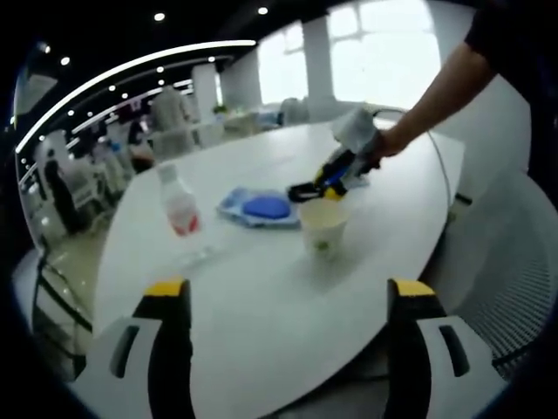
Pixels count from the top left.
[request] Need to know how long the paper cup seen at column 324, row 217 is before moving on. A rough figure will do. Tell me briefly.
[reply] About 9 cm.
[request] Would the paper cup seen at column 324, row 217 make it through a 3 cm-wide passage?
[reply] no
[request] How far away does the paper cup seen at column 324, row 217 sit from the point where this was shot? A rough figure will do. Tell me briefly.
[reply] Close to 28 cm.
